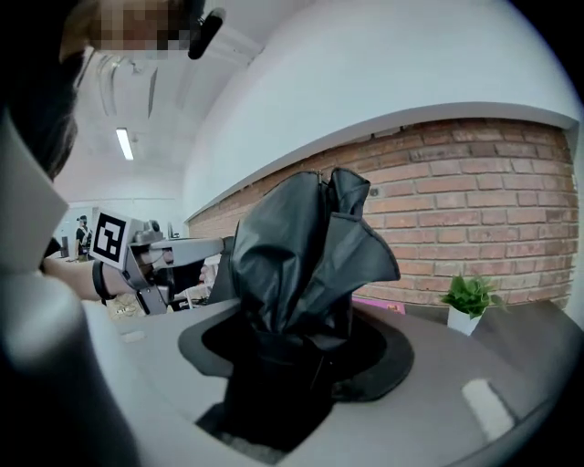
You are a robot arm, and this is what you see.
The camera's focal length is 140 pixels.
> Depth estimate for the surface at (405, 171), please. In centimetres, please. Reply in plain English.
Depth: 39.3 centimeters.
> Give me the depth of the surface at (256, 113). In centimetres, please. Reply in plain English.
Looks like 70.2 centimeters.
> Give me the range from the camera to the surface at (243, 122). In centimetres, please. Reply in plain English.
Around 81.2 centimeters.
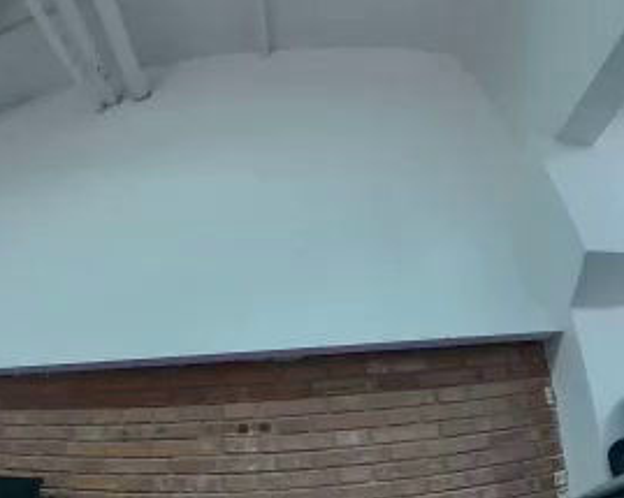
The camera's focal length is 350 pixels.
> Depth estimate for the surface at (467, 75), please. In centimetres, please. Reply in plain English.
Depth: 169.7 centimeters.
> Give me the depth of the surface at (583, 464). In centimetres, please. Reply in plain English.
Looks like 81.8 centimeters.
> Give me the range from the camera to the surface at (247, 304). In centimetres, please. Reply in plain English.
Around 104.8 centimeters.
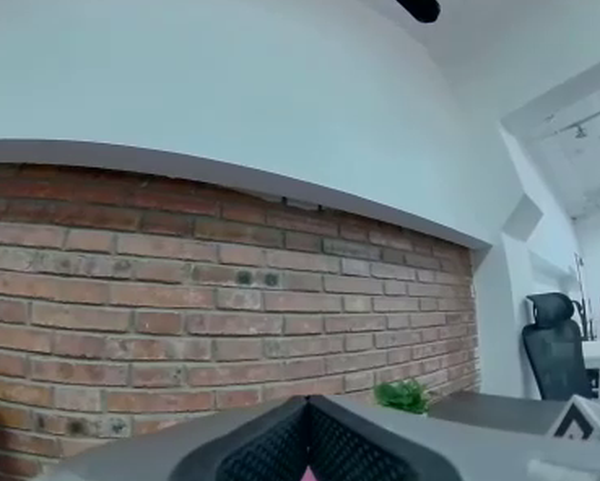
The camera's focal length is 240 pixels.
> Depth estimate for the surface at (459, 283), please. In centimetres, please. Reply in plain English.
Depth: 98.9 centimeters.
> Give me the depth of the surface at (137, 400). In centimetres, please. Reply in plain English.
Looks like 39.3 centimeters.
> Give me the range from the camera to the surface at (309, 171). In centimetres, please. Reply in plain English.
Around 58.3 centimeters.
